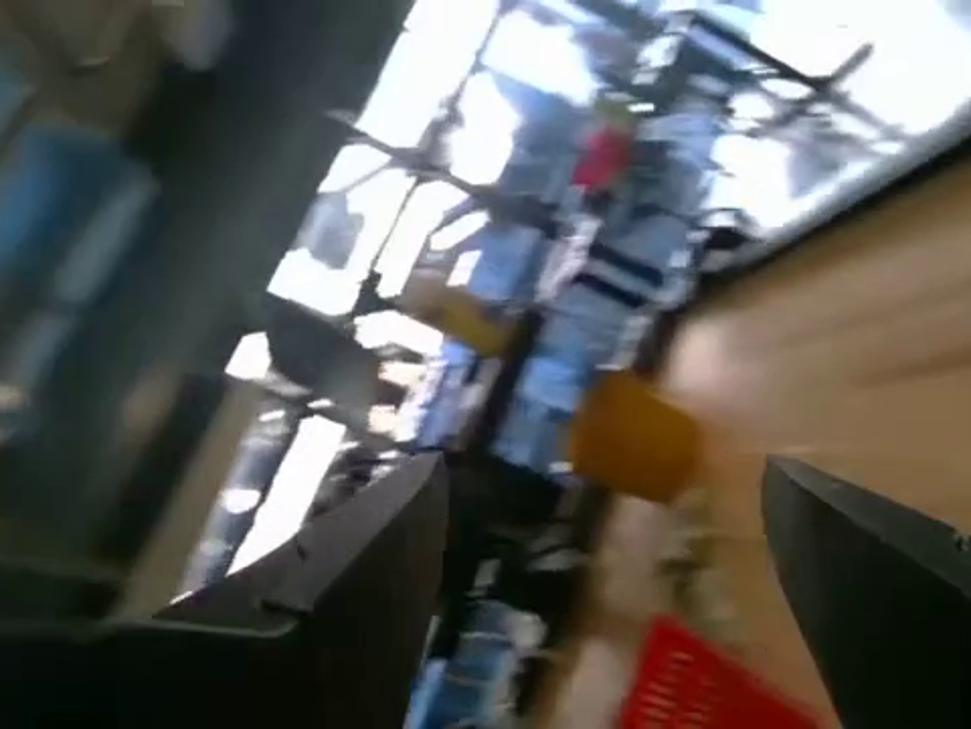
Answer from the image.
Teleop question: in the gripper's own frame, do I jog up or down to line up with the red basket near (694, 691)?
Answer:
down
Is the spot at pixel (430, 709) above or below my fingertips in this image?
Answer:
below
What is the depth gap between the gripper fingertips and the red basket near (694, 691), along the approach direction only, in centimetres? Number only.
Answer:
19.3
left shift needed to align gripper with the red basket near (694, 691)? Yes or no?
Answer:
no
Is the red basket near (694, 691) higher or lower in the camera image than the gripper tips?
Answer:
lower
